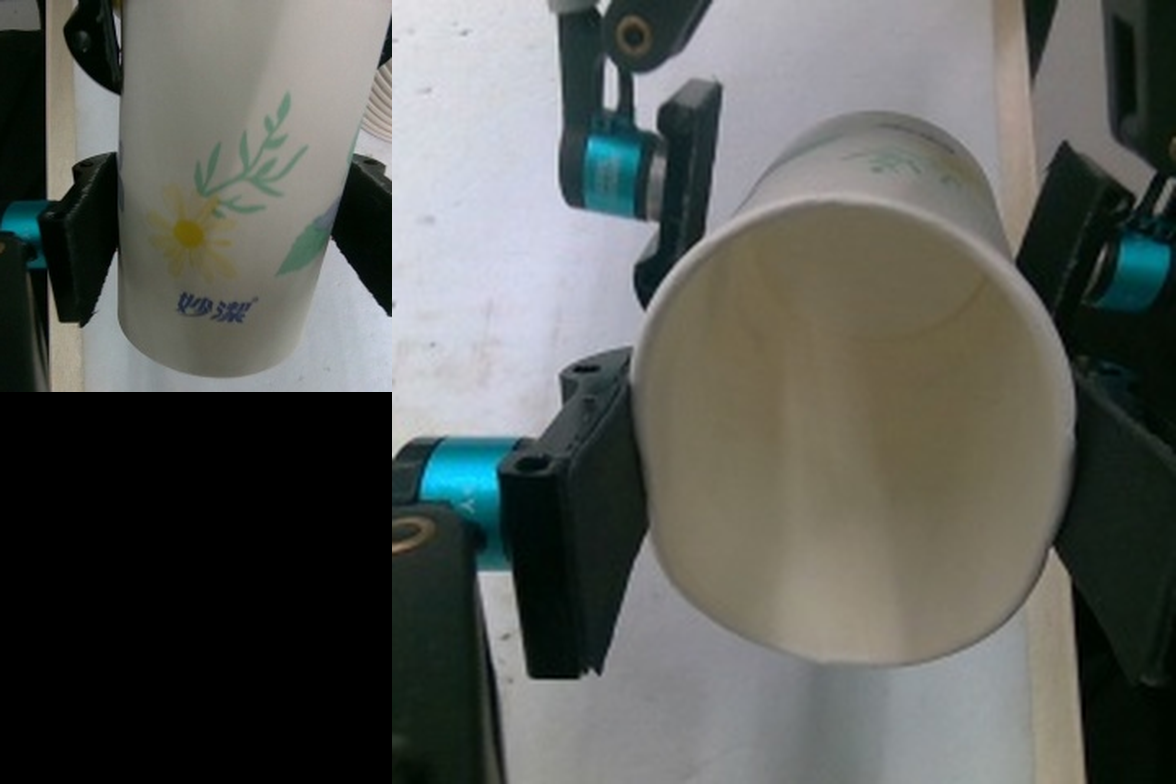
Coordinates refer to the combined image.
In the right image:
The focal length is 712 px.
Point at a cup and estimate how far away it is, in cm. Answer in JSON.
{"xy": [853, 442], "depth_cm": 12.4}
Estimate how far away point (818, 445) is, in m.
0.123
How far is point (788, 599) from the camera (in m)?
0.100
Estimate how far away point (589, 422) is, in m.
0.081
